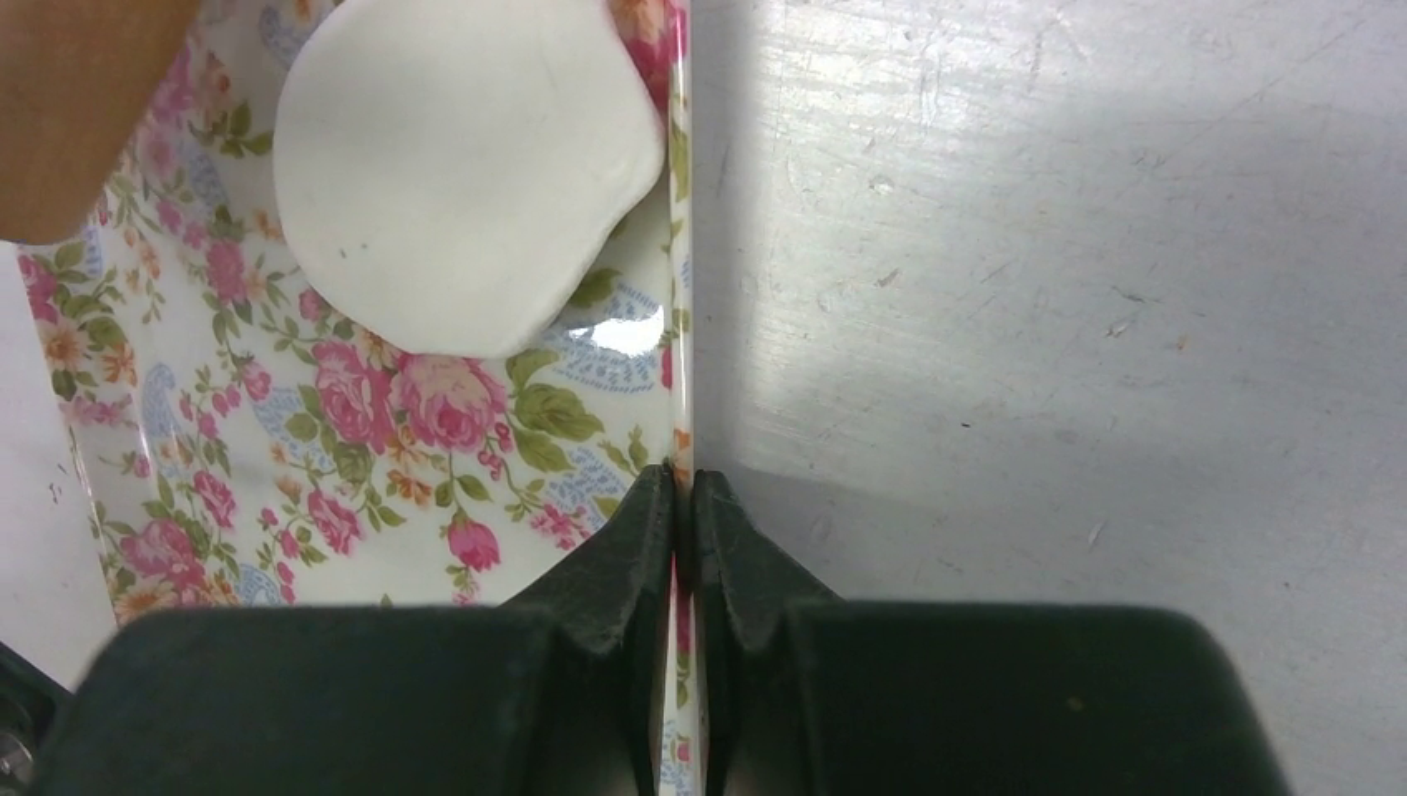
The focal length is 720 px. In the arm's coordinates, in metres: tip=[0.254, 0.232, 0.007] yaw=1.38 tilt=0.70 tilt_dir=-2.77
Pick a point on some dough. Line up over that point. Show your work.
Dough: at (472, 136)
Spot straight below the gripper: (689, 479)
Error right in the picture ≈ -0.043 m
Error up in the picture ≈ 0.068 m
Picture right, in the arm's axes = (cos(yaw), sin(yaw)) = (cos(1.38), sin(1.38)) = (0.190, 0.982)
Picture up, in the arm's axes = (-sin(yaw), cos(yaw)) = (-0.982, 0.190)
Move = error right × picture right + error up × picture up = -0.043 × (0.190, 0.982) + 0.068 × (-0.982, 0.190) = (-0.075, -0.029) m
Target = tip + move = (0.254, 0.232) + (-0.075, -0.029) = (0.179, 0.203) m
Distance to move = √((-0.075)² + (-0.029)²) = 0.080 m
Already lined up (within 0.02 m)? 0.080 ≥ 0.02, so no
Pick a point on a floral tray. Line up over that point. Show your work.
Floral tray: at (319, 468)
Spot straight below the gripper: (689, 479)
Error right in the picture ≈ -0.113 m
Error up in the picture ≈ -0.018 m
Picture right, in the arm's axes = (cos(yaw), sin(yaw)) = (cos(1.38), sin(1.38)) = (0.190, 0.982)
Picture up, in the arm's axes = (-sin(yaw), cos(yaw)) = (-0.982, 0.190)
Move = error right × picture right + error up × picture up = -0.113 × (0.190, 0.982) + (-0.018) × (-0.982, 0.190) = (-0.004, -0.114) m
Target = tip + move = (0.254, 0.232) + (-0.004, -0.114) = (0.250, 0.118) m
Distance to move = √((-0.004)² + (-0.114)²) = 0.114 m
Already lined up (within 0.02 m)? 0.114 ≥ 0.02, so no
